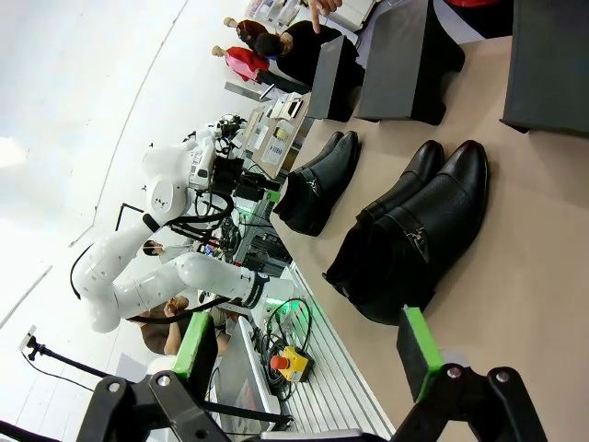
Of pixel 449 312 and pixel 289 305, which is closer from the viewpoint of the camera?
pixel 449 312

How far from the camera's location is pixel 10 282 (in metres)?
2.50

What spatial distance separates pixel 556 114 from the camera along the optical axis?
24.5cm

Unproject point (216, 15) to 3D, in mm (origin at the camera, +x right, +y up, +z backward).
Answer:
(-1111, 3002, -3974)

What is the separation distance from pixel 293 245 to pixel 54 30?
4982mm

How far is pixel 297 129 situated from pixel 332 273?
1.66 metres

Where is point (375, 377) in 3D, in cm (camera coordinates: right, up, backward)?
(11.7, -21.8, -44.5)

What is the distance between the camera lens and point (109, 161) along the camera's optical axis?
3.99m

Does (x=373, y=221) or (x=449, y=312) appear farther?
(x=373, y=221)

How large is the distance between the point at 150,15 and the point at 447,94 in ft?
15.69

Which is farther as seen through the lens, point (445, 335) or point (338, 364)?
point (338, 364)

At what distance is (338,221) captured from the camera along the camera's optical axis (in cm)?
73.4

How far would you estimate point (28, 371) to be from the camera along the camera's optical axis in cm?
190.8

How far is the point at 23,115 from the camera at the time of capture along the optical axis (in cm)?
334.1

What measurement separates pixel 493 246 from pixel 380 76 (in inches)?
16.43

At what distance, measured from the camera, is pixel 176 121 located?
4199 millimetres

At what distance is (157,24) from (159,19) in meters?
0.08

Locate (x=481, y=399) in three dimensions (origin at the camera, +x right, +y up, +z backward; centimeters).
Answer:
(6.1, -5.6, -8.6)

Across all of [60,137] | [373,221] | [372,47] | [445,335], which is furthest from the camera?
[60,137]

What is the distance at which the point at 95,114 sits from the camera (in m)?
3.77

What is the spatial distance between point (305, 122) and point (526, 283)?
184.1 centimetres

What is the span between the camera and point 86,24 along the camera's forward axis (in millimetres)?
3386

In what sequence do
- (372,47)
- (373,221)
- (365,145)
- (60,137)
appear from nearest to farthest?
1. (373,221)
2. (372,47)
3. (365,145)
4. (60,137)
